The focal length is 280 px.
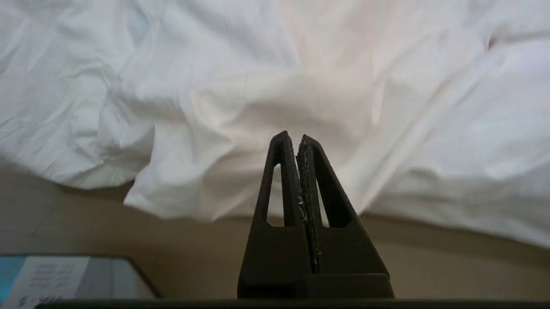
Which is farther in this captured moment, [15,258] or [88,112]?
[15,258]

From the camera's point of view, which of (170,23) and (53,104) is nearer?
(170,23)

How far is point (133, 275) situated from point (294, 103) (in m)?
0.438

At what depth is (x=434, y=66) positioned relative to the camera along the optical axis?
11.15 inches

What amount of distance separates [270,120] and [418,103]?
0.168 meters

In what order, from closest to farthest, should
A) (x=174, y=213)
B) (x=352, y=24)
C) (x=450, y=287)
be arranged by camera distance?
(x=174, y=213) < (x=352, y=24) < (x=450, y=287)

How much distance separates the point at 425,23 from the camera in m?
0.298

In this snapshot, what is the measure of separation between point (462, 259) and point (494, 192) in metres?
0.583

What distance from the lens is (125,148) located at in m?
0.239

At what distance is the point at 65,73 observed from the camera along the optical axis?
12.31 inches

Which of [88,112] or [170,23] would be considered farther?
[88,112]

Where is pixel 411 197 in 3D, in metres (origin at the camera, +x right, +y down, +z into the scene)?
(0.145, 0.046, 0.297)

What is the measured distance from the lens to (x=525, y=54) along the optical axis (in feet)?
0.947

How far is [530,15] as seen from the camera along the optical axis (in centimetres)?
30.7

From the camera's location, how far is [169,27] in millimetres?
221

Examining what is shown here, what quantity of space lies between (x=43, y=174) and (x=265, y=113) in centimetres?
31.4

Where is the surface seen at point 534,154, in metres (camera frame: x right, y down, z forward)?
(0.231, 0.000, 0.245)

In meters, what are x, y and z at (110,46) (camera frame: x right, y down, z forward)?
(-0.190, -0.124, 0.312)

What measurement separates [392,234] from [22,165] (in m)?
0.764

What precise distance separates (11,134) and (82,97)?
0.085 meters

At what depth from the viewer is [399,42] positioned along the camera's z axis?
0.283 meters

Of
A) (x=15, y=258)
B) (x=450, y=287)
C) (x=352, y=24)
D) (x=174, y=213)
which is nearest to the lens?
(x=174, y=213)

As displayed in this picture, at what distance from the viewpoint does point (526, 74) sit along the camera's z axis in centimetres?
27.9
